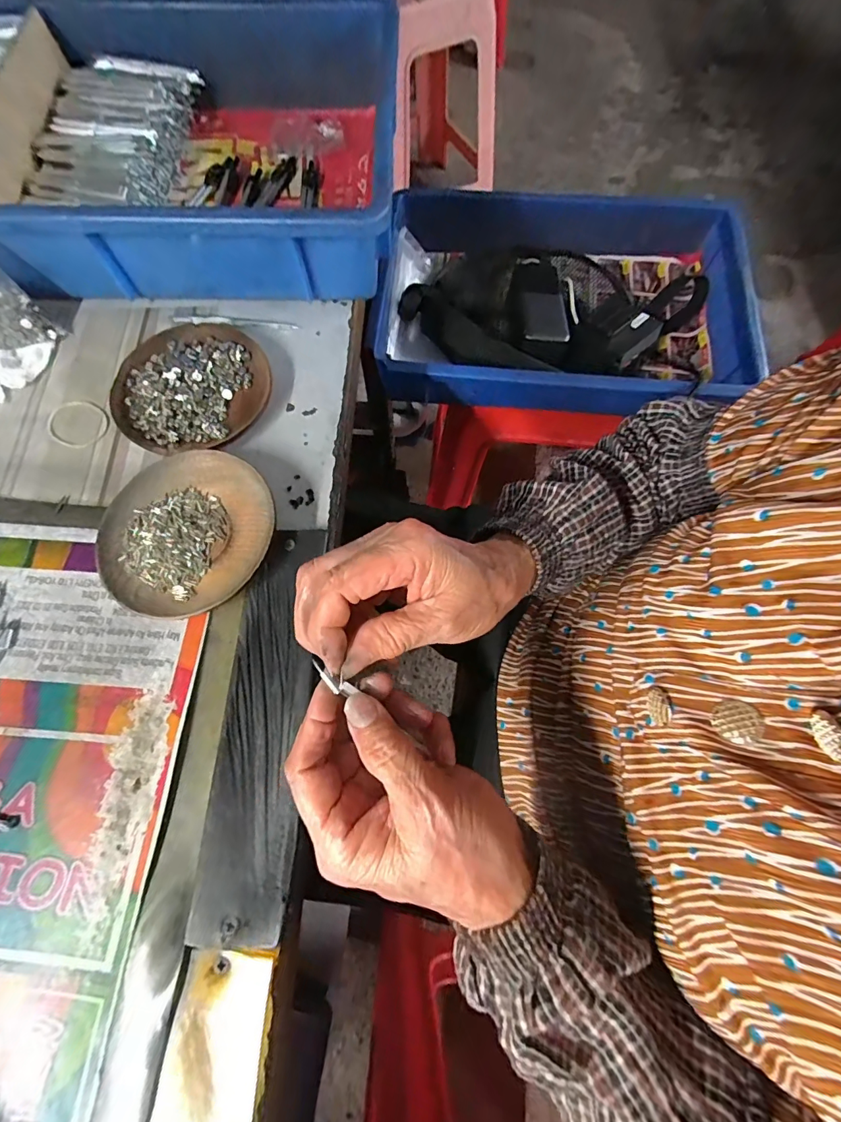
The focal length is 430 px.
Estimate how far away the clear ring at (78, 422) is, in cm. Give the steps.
Edge pixels: (47, 425), (109, 425)
Actual size ≈ 4.8 cm
Apparent size = 109 - 47 = 62 px
Distance = focal length * actual size / apparent size = 430 * 4.8 / 62 = 33.3 cm
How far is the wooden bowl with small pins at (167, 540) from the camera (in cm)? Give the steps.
Edge pixels: (97, 534), (273, 534)
Actual size ≈ 11.7 cm
Apparent size = 273 - 97 = 176 px
Distance = focal length * actual size / apparent size = 430 * 11.7 / 176 = 28.6 cm
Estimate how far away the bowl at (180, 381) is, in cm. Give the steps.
Edge pixels: (109, 391), (271, 390)
Actual size ≈ 12.4 cm
Apparent size = sqrt((271 - 109)^2 + (391 - 390)^2) = 162 px
Distance = focal length * actual size / apparent size = 430 * 12.4 / 162 = 32.9 cm
